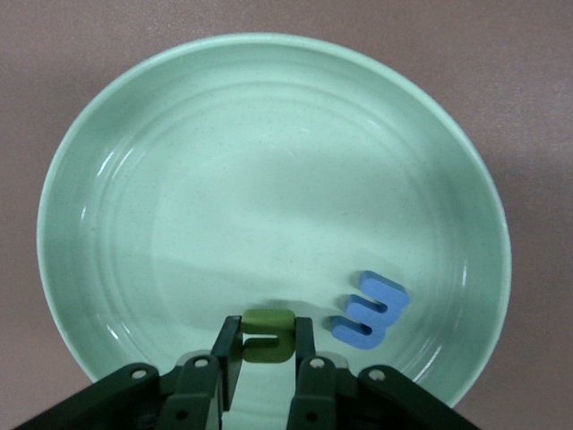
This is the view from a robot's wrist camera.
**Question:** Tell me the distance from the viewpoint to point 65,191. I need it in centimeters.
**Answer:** 15cm.

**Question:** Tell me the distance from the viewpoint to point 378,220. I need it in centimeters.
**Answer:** 16cm.

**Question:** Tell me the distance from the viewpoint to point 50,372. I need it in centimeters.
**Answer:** 21cm.

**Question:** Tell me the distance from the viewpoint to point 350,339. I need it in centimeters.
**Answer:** 17cm.

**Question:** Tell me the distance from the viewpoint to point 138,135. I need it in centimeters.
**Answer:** 15cm.

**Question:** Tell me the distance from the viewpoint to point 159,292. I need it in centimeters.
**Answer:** 18cm.

